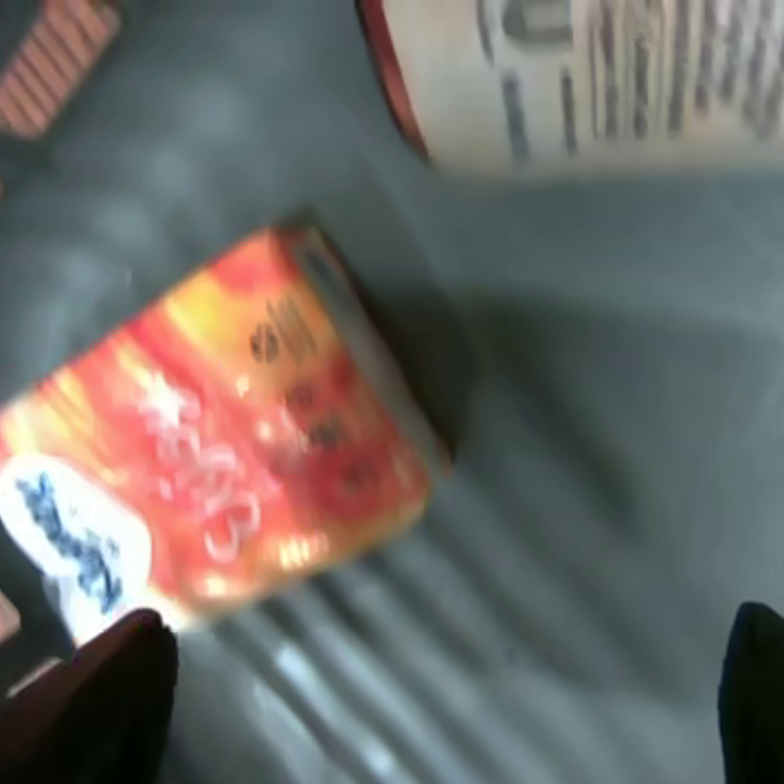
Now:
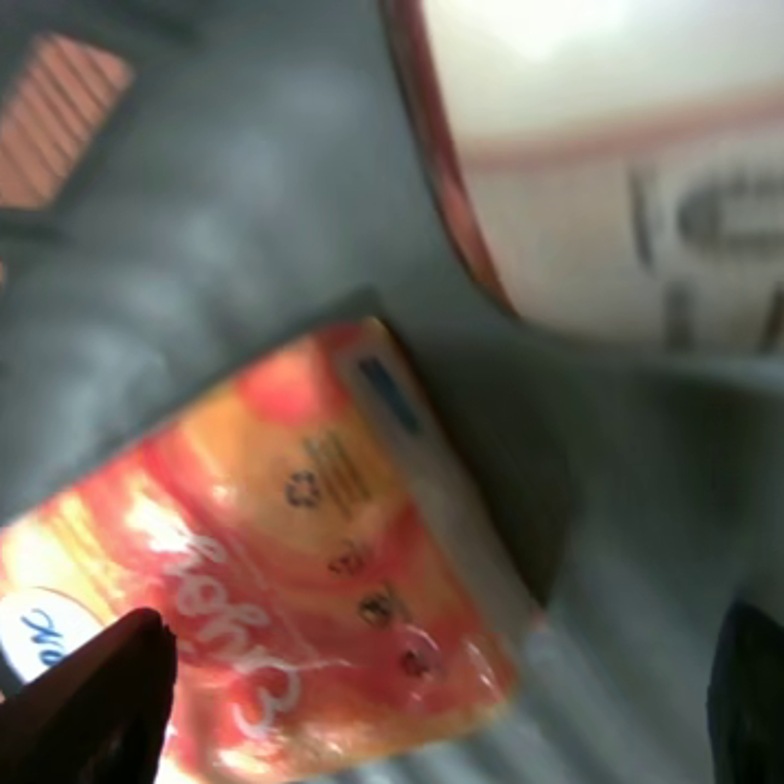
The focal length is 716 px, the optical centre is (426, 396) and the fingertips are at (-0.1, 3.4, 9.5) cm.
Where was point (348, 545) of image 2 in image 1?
[300, 387]
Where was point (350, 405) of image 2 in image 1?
[300, 279]
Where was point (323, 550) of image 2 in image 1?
[281, 392]
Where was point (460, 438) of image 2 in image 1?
[385, 329]
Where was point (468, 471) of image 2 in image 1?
[391, 349]
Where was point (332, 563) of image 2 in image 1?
[289, 402]
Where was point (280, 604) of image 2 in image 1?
[246, 441]
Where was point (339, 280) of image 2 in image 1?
[283, 200]
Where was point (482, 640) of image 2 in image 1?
[404, 455]
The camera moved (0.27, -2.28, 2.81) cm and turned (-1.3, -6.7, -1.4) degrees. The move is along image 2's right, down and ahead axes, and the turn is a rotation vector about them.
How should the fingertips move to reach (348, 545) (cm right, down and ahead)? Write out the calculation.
In image 1: (300, 387)
Lens distortion: small
Corrected for the turn = (300, 387) rotated by (1.3, 6.7, 1.4) degrees = (385, 369)
Parallax in y = 369 - 545 = -176 px
Pixels from centre = 369 - 396 = -27 px
Depth = (focal length × move down - pixels from centre × move ahead) / parallax = (716 × (-2.28) - (-27) × 2.81) / (-176) = (-1632.48 - (-75.87)) / (-176) = -1556.61 / (-176) = 8.8 cm
Right of the camera = (x - centre x) × depth / focal length = (348 - 426) × 8.8 / 716 = -1.0 cm
Down from the camera = (y - centre y) × depth / focal length = (545 - 396) × 8.8 / 716 = 1.8 cm
Offset = (right, down, depth) - fingertips = (-1.0, 1.8, 8.8) - (-0.1, 3.4, 9.5) = (-0.9, -1.6, -0.7) cm
If I closed now, would that point be between the fingertips? maybe
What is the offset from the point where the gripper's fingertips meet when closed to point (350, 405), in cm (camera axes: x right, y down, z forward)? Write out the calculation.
In image 1: (300, 279)
Lens distortion: small
Corrected for the turn = (300, 279) rotated by (1.3, 6.7, 1.4) degrees = (388, 262)
Parallax in y = 262 - 405 = -143 px
Pixels from centre = 262 - 396 = -134 px
Depth = (focal length × move down - pixels from centre × move ahead) / parallax = (716 × (-2.28) - (-134) × 2.81) / (-143) = (-1632.48 - (-376.54)) / (-143) = -1255.94 / (-143) = 8.8 cm
Right of the camera = (x - centre x) × depth / focal length = (350 - 426) × 8.8 / 716 = -0.9 cm
Down from the camera = (y - centre y) × depth / focal length = (405 - 396) × 8.8 / 716 = 0.1 cm
Offset = (right, down, depth) - fingertips = (-0.9, 0.1, 8.8) - (-0.1, 3.4, 9.5) = (-0.8, -3.3, -0.7) cm
If I closed now, would that point be between the fingertips? no
